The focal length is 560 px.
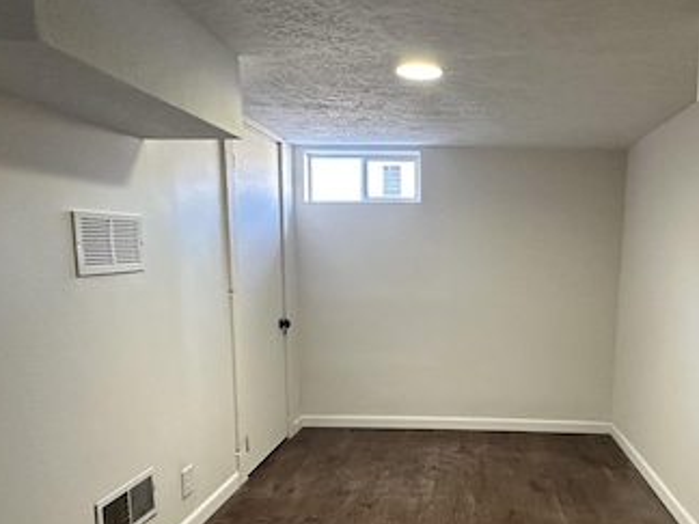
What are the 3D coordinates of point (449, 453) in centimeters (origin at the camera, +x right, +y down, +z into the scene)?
(74, 140, 386)

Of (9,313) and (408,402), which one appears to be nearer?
(9,313)

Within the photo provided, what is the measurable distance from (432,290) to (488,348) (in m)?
0.65

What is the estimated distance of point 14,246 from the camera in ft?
6.43

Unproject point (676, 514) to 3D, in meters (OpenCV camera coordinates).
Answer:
(1.78, 1.37, 2.63)

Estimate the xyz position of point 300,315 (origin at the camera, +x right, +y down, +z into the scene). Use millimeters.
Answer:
(-345, 469, 4656)

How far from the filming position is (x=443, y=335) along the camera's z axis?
4447mm

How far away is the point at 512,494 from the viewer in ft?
10.2

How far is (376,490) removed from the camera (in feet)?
10.8

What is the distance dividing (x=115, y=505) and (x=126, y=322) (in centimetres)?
74

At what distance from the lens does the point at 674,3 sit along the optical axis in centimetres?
162

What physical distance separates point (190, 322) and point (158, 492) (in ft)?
2.70

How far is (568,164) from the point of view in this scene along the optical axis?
4208 millimetres

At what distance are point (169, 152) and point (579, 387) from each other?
3299 millimetres

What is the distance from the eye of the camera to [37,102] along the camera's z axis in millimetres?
2083

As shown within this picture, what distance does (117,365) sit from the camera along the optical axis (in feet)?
7.95

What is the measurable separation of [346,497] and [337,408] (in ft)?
4.66

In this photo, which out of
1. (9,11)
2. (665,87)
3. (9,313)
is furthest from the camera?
(665,87)

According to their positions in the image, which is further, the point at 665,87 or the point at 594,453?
the point at 594,453

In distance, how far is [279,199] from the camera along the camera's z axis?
4314mm

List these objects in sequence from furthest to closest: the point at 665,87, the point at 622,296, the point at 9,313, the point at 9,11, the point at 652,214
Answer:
1. the point at 622,296
2. the point at 652,214
3. the point at 665,87
4. the point at 9,313
5. the point at 9,11

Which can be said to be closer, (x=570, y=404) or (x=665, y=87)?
(x=665, y=87)

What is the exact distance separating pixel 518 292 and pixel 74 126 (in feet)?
10.3
